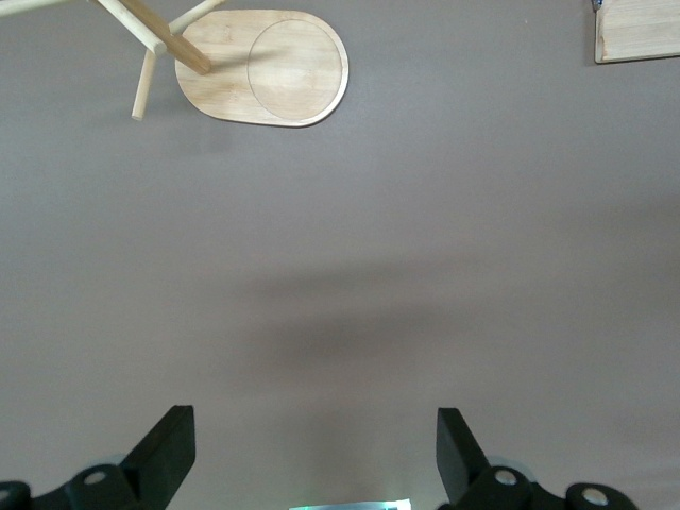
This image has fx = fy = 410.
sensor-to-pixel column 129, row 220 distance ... 22 inches.
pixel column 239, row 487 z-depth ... 25 inches.
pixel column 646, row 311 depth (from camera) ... 23 inches.
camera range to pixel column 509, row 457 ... 25 inches.
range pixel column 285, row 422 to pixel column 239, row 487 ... 5 inches.
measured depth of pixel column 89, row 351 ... 24 inches.
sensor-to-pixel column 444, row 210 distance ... 22 inches.
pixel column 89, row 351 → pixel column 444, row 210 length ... 22 inches.
